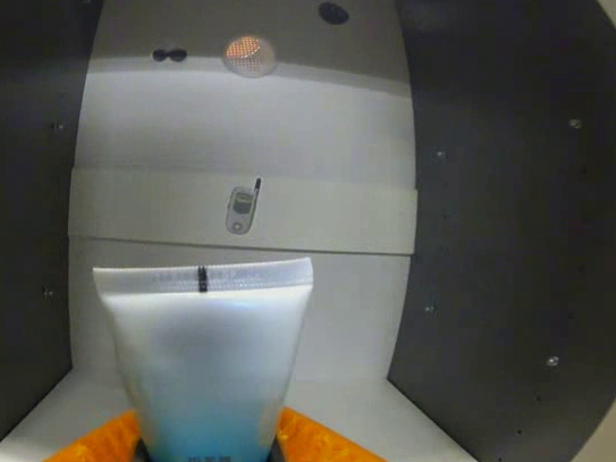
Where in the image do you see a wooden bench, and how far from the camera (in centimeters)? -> not in frame
Guess how far the back panel @ [261, 127] is from the lens. (in centimeters) -> 33.5
Give the depth of point [236, 122] relative to the camera. (in centimeters) -> 33.0
From where the camera stands, is the cabinet floor @ [364, 420] or point [292, 329] closer? -> point [292, 329]
At which pixel can you see a tube, and how far away, in centimeters? -> [207, 377], 7.6 centimetres
